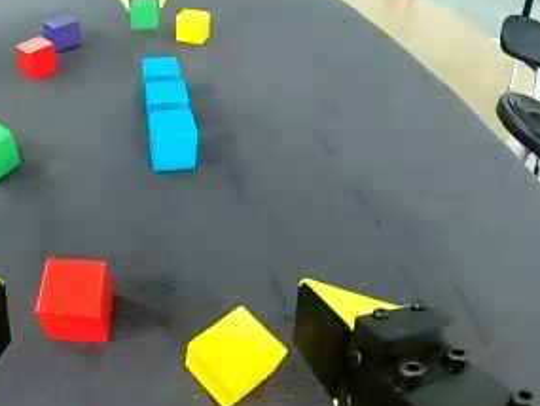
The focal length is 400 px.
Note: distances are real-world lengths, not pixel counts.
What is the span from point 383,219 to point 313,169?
6.4cm

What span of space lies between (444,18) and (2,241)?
4020 mm

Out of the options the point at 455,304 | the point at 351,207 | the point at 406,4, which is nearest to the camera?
the point at 455,304

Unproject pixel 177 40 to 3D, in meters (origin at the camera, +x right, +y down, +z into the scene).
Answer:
(-0.098, -0.179, 0.409)

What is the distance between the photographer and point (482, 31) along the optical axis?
3.258m

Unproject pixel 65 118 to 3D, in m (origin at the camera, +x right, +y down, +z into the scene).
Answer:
(-0.164, -0.067, 0.287)

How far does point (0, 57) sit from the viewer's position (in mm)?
341

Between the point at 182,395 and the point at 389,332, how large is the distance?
0.127 metres

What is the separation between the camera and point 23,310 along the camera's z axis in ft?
0.573

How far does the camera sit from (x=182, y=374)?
0.574ft

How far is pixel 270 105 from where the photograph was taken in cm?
34.3

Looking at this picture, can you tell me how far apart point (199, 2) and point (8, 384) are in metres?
0.519

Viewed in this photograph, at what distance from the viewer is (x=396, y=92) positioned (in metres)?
0.399

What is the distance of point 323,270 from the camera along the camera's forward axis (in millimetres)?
232

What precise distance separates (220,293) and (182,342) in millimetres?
35

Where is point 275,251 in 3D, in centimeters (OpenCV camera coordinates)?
(0.4, 2.8, 23.6)

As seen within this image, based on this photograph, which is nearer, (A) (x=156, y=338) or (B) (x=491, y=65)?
(A) (x=156, y=338)

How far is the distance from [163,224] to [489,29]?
13.597 feet

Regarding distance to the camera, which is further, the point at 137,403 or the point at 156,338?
the point at 156,338

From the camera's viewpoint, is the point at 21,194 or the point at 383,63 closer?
the point at 21,194

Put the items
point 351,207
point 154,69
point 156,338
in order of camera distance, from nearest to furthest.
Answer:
point 156,338 → point 351,207 → point 154,69

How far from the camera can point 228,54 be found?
40.3 cm

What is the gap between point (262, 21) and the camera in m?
0.481
